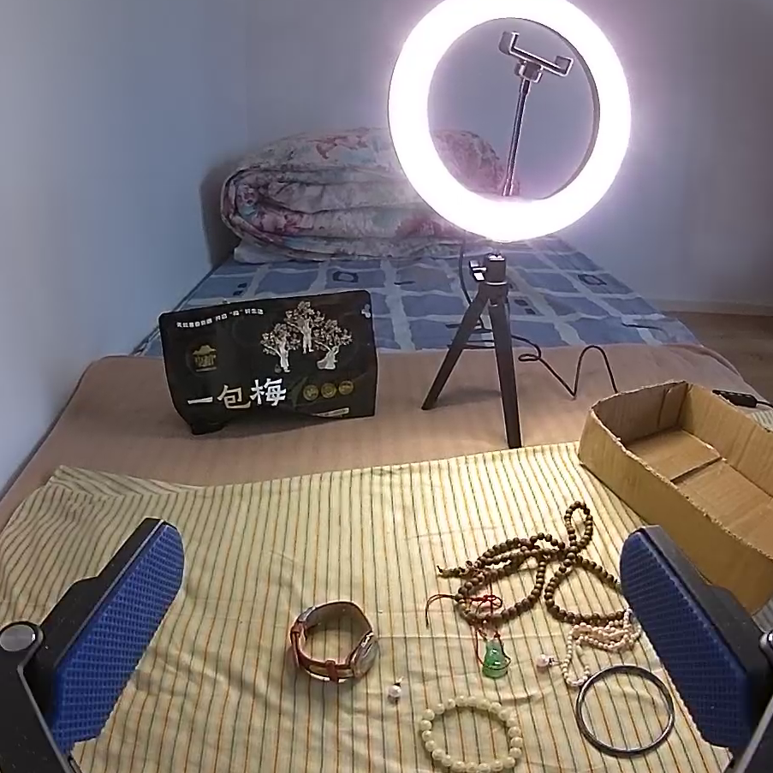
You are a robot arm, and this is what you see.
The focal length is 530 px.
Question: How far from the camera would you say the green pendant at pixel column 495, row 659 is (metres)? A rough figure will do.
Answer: It's 0.32 m away.

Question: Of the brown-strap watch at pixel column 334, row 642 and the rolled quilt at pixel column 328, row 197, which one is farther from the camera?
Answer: I'd go with the rolled quilt.

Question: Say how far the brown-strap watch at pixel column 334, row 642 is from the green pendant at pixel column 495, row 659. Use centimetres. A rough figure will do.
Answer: Straight line: 11 cm.

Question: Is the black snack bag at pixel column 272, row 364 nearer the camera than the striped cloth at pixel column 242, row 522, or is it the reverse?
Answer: The striped cloth is closer.

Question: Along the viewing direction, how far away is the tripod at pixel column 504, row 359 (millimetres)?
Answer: 561 mm from the camera.

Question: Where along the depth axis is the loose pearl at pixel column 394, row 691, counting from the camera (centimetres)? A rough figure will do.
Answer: The camera is 30 cm from the loose pearl at pixel column 394, row 691.

